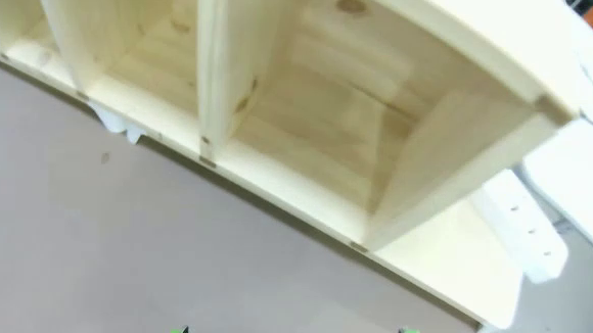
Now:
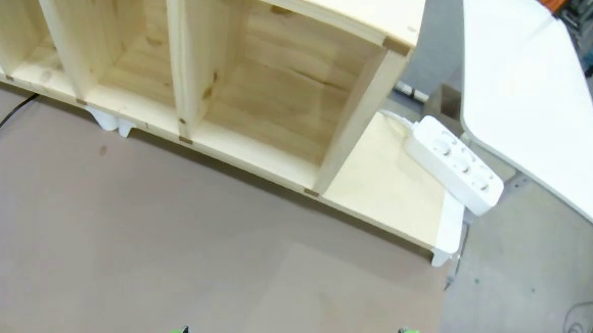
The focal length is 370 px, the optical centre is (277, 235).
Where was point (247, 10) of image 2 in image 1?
[304, 1]
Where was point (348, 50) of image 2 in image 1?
[425, 71]
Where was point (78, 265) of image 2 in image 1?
[63, 300]
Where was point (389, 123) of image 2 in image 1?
hidden
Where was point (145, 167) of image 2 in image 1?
[154, 184]
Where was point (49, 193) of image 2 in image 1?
[36, 205]
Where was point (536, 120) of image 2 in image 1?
[591, 165]
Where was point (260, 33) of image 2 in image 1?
[315, 32]
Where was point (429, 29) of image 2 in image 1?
hidden
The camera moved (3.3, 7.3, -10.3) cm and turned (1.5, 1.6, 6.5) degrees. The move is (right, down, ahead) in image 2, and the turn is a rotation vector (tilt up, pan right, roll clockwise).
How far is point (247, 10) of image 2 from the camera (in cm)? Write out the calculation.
Match in image 1: (304, 1)
Lens distortion: too large to triangulate
Depth by eye ≈ 45.6 cm
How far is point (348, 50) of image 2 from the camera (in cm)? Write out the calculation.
Match in image 1: (425, 71)
Lens distortion: too large to triangulate
Depth by eye ≈ 47.4 cm
